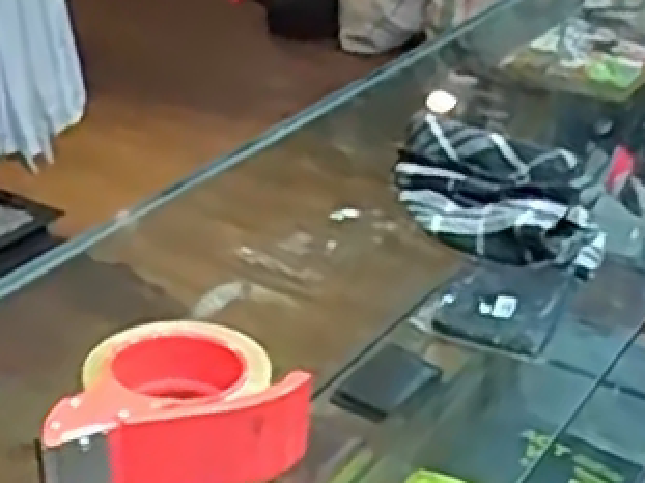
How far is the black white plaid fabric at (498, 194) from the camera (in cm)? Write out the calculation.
Opposite edges: (392, 178), (606, 236)
Actual span ≈ 16.9 cm
Span in pixels = √((606 − 392)² + (236 − 178)²) = 222 px
Focal length ≈ 1210 px
Distance from the camera = focal length × actual span / span in pixels = 1210 × 16.9 / 222 = 92.1 cm
